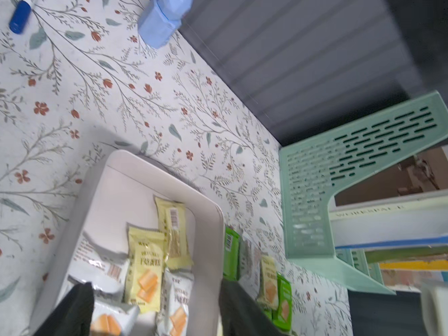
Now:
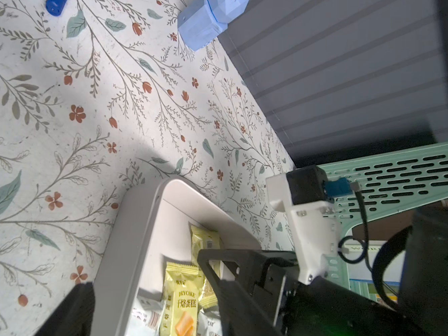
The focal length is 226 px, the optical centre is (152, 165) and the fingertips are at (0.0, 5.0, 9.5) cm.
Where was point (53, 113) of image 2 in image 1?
[19, 109]
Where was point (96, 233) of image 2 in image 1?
[61, 202]
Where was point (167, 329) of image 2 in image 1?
[130, 282]
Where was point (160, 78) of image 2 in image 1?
[121, 75]
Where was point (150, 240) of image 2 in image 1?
[92, 201]
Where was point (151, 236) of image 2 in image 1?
[94, 199]
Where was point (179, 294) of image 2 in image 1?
[142, 253]
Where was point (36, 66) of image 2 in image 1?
[3, 74]
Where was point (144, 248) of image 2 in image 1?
[87, 209]
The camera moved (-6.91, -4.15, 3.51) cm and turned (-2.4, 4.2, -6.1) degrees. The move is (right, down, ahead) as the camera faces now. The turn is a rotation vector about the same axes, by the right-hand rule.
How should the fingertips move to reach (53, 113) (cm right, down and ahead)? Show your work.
Same point in image 1: (19, 109)
Lens distortion: small
Corrected for the turn = (19, 109) rotated by (2.4, -4.2, 6.1) degrees = (2, 80)
Disparity in x = 2 - 53 = -51 px
Pixels from centre = 2 - 152 = -150 px
Depth = (focal length * move right - pixels from centre * move ahead) / disparity = (226 * (-6.91) - (-150) * 3.51) / (-51) = (-1561.66 - (-526.5)) / (-51) = -1035.16 / (-51) = 20.3 cm
Right of the camera ≈ -8.9 cm
Down from the camera ≈ -4.3 cm
From the fingertips = (right, down, depth) - fingertips = (-8.9, -4.3, 20.3) - (0.0, 5.0, 9.5) = (-8.9, -9.3, 10.8) cm
Would the fingertips close on that exact spot? no
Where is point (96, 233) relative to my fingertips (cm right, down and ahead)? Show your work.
Same point in image 1: (61, 202)
Lens distortion: small
Corrected for the turn = (61, 202) rotated by (2.4, -4.2, 6.1) degrees = (39, 182)
Disparity in x = 39 - 96 = -57 px
Pixels from centre = 39 - 152 = -113 px
Depth = (focal length * move right - pixels from centre * move ahead) / disparity = (226 * (-6.91) - (-113) * 3.51) / (-57) = (-1561.66 - (-396.63)) / (-57) = -1165.03 / (-57) = 20.4 cm
Right of the camera ≈ -5.1 cm
Down from the camera ≈ 5.7 cm
From the fingertips = (right, down, depth) - fingertips = (-5.1, 5.7, 20.4) - (0.0, 5.0, 9.5) = (-5.1, 0.7, 10.9) cm
Would the fingertips close on that exact spot? no
